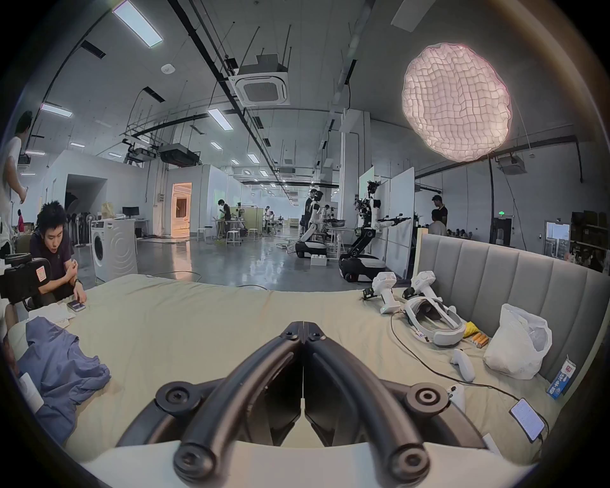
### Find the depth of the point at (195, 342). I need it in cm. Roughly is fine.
45 cm

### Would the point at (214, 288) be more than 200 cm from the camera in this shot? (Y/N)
N

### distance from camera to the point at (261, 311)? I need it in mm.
718 mm

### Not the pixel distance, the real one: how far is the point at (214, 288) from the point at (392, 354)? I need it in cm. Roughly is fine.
89 cm

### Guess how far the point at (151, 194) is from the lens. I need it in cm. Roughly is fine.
514 cm

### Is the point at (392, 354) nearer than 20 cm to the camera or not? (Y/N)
N

